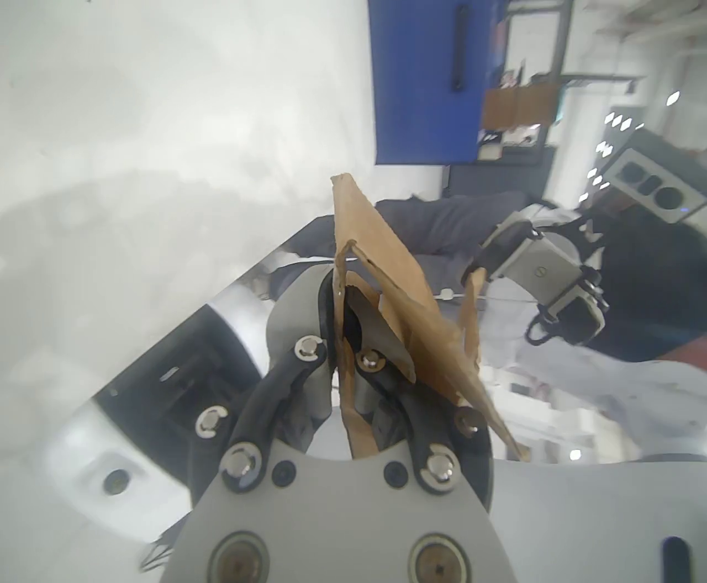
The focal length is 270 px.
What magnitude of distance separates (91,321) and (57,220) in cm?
7.2

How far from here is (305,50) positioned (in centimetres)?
31.3

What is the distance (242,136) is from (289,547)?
1.023 ft

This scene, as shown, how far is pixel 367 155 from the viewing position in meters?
0.515

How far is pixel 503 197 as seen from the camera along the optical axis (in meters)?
0.780

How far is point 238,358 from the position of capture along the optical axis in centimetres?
69.4

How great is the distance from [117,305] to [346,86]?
1.418 ft

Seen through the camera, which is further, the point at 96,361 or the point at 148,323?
the point at 148,323

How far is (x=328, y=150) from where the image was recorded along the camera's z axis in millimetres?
400

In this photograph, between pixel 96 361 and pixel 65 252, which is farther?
pixel 96 361

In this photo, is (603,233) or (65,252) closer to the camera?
(65,252)

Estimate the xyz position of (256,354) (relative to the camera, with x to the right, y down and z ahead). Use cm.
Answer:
(-24.9, 18.2, 75.9)

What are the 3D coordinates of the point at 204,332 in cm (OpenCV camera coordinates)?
(-32.7, 9.6, 61.7)

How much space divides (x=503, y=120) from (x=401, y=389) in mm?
746

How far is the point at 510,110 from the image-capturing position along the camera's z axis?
1.865ft

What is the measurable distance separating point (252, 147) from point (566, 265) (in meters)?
0.309

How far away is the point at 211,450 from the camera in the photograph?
6.9cm

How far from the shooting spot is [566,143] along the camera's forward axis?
463.9 cm

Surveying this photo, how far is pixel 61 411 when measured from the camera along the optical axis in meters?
0.173

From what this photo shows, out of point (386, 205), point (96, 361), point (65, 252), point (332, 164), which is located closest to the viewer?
point (65, 252)

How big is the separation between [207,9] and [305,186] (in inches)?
7.91

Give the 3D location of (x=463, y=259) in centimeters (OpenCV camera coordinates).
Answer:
(33.8, -9.0, 73.8)

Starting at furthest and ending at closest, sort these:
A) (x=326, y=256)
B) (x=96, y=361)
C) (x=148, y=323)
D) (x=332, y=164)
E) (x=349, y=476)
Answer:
(x=326, y=256) > (x=332, y=164) > (x=148, y=323) > (x=96, y=361) > (x=349, y=476)
